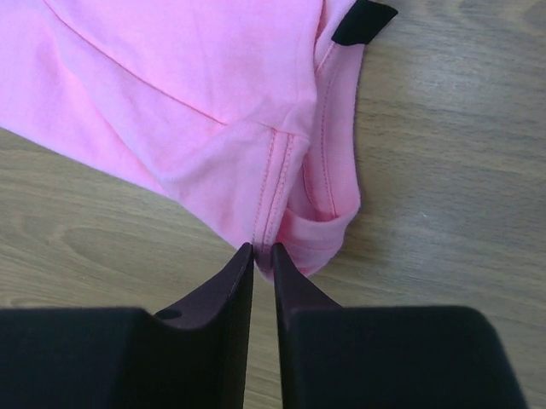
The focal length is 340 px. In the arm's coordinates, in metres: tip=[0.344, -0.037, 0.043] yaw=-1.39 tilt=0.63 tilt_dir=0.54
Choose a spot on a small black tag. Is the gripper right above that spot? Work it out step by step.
Small black tag: at (367, 17)
Where the gripper would land: (264, 248)
Offset right in the image ≈ 0.040 m
Offset up in the image ≈ 0.090 m
Image right, in the arm's axes = (cos(yaw), sin(yaw)) = (cos(-1.39), sin(-1.39)) = (0.180, -0.984)
Image up, in the arm's axes = (-sin(yaw), cos(yaw)) = (0.984, 0.180)
Move = offset right × image right + offset up × image up = 0.040 × (0.180, -0.984) + 0.090 × (0.984, 0.180) = (0.096, -0.023) m
Goal = tip + move = (0.344, -0.037) + (0.096, -0.023) = (0.440, -0.060) m
Length of the move = √(0.096² + (-0.023)²) = 0.099 m
Lined up (within 0.02 m)? 0.099 ≥ 0.02, so no
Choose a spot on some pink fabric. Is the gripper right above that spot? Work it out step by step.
Pink fabric: at (215, 104)
Where the gripper would land: (264, 248)
Offset right in the image ≈ -0.026 m
Offset up in the image ≈ 0.063 m
Image right, in the arm's axes = (cos(yaw), sin(yaw)) = (cos(-1.39), sin(-1.39)) = (0.180, -0.984)
Image up, in the arm's axes = (-sin(yaw), cos(yaw)) = (0.984, 0.180)
Move = offset right × image right + offset up × image up = -0.026 × (0.180, -0.984) + 0.063 × (0.984, 0.180) = (0.057, 0.037) m
Goal = tip + move = (0.344, -0.037) + (0.057, 0.037) = (0.401, 0.000) m
Length of the move = √(0.057² + 0.037²) = 0.068 m
Lined up (within 0.02 m)? 0.068 ≥ 0.02, so no
